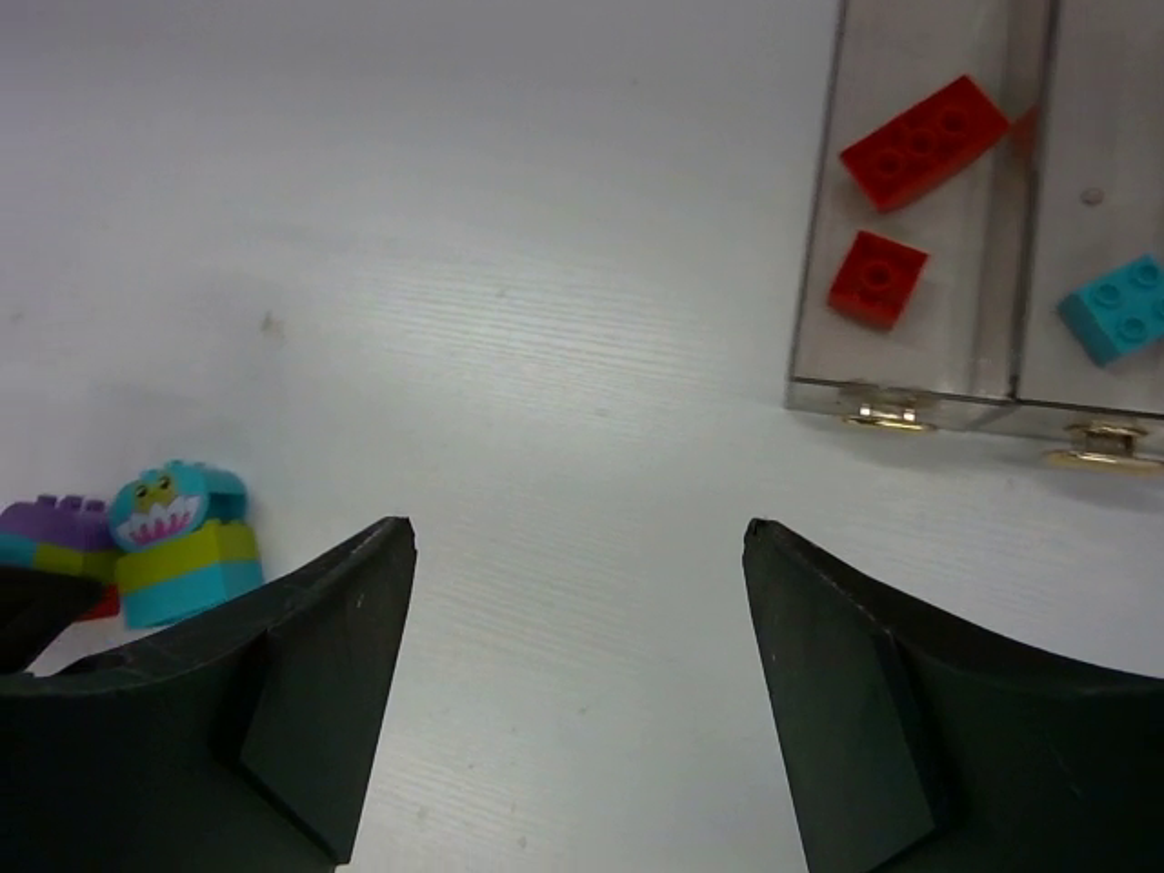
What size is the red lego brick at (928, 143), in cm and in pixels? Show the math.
True size ≈ 6.3 cm
Edges: (860, 186), (991, 104)
Apparent size = √((991 - 860)² + (186 - 104)²) = 155 px
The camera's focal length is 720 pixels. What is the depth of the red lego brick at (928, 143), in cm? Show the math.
Distance from the camera = focal length × true size / apparent size = 720 × 6.3 / 155 = 29.3 cm
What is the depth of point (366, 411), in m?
0.38
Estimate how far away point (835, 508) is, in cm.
31.9
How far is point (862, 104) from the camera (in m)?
0.34
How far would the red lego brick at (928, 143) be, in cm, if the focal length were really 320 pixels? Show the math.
Distance from the camera = focal length × true size / apparent size = 320 × 6.3 / 155 = 13.0 cm
